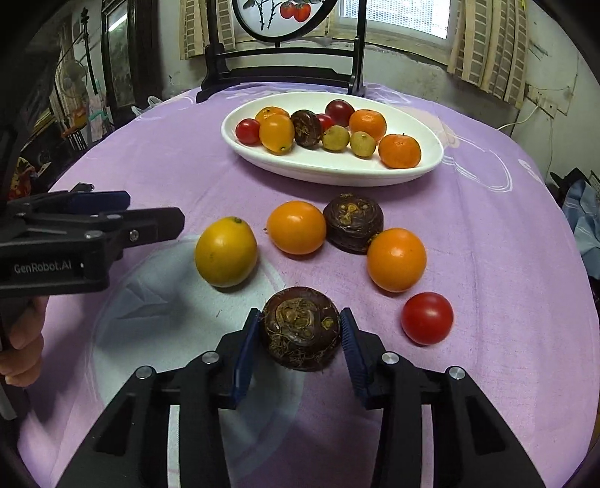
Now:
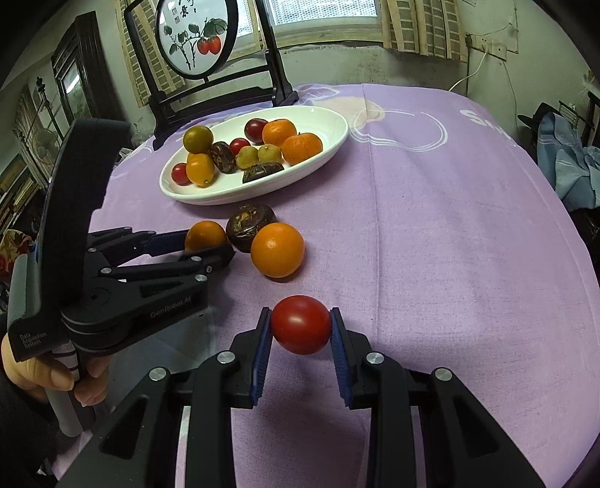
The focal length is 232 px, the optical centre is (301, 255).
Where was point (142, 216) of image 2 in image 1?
[183, 168]
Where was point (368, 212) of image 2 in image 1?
[463, 240]
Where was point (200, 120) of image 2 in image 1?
[256, 84]
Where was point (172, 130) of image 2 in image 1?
[221, 87]
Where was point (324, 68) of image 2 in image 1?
[381, 72]
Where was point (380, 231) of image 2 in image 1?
[475, 263]
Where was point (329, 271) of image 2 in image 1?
hidden
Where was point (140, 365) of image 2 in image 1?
hidden
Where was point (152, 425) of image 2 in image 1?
on the gripper
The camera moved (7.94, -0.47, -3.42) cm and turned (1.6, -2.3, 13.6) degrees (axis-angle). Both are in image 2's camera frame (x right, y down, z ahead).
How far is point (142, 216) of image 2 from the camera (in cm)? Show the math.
Same point in image 1: (183, 168)
Lens distortion: too large to triangulate
Depth ≈ 26.2 cm
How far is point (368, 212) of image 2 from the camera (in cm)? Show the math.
Same point in image 1: (463, 240)
Lens distortion: too large to triangulate
Depth ≈ 18.9 cm
